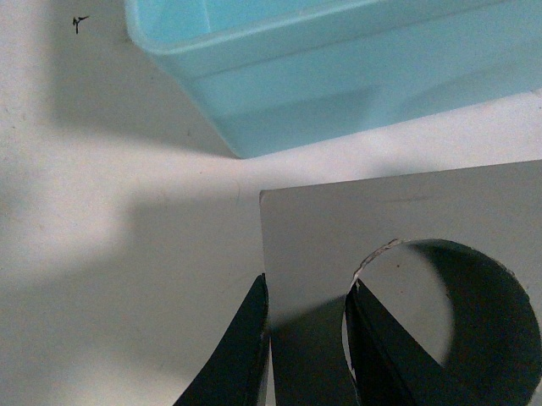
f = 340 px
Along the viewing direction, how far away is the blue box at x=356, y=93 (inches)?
5.7
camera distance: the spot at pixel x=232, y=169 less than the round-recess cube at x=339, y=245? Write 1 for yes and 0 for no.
0
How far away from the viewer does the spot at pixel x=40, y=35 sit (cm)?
24.1
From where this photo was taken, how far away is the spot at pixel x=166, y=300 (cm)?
18.3
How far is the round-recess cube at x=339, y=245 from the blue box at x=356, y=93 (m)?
0.080
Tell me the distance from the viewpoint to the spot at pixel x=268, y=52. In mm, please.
104
